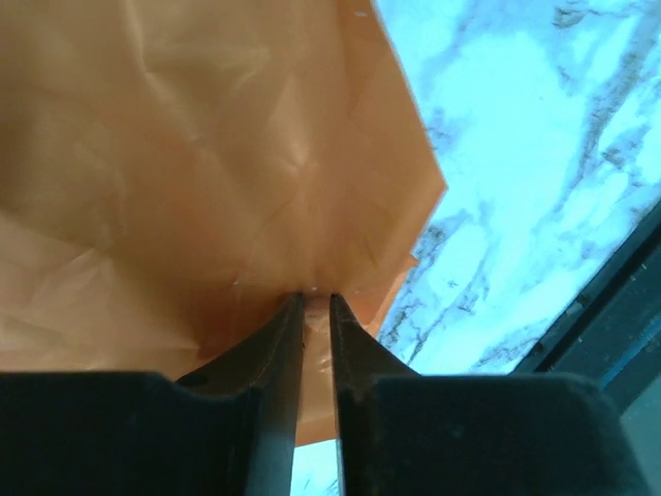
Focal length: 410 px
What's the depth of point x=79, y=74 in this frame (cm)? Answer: 9.5
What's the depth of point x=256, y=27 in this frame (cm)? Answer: 10.4
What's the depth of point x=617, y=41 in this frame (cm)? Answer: 15.1
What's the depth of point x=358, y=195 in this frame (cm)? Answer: 13.6
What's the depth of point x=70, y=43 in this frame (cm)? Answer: 9.1
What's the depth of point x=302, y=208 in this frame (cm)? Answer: 13.2
